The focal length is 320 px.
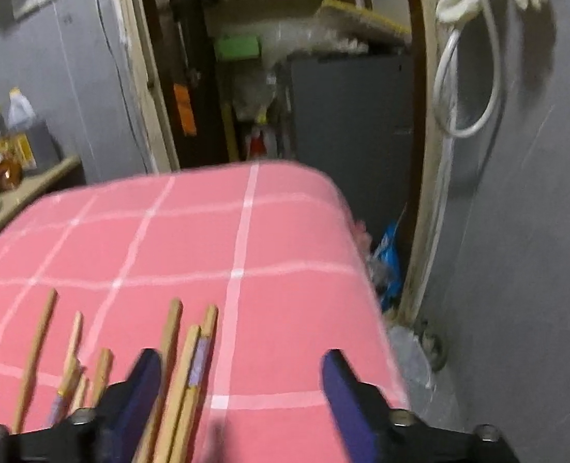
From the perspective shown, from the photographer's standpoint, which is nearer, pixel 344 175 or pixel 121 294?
pixel 121 294

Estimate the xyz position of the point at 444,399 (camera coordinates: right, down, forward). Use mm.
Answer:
(537, 511, 831)

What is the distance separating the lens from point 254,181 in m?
0.371

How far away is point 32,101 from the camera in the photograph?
609 mm

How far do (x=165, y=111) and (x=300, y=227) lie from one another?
2.037 feet

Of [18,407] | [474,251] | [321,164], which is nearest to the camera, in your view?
[18,407]

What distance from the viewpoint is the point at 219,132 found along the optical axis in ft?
4.943

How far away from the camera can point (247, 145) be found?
1907mm

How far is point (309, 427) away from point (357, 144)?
42.50 inches

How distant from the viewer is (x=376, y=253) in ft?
4.018

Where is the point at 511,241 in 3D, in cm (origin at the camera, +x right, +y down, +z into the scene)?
(53.4, 0.4, 60.7)

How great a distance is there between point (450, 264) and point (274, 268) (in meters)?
0.840

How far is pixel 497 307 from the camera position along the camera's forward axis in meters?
0.655

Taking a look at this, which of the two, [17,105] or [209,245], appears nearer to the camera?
[209,245]

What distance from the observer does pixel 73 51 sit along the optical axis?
565 millimetres

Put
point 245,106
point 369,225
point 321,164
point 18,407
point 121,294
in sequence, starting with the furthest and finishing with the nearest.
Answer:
point 245,106
point 369,225
point 321,164
point 121,294
point 18,407

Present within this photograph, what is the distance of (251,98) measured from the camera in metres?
1.847

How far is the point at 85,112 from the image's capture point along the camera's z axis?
25.80 inches

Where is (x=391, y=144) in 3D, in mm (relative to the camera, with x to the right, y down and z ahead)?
(402, -327, 1112)

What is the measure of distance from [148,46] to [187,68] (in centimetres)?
68.0

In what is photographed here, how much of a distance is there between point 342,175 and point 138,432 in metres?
1.155

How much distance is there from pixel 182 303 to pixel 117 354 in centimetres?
6.1
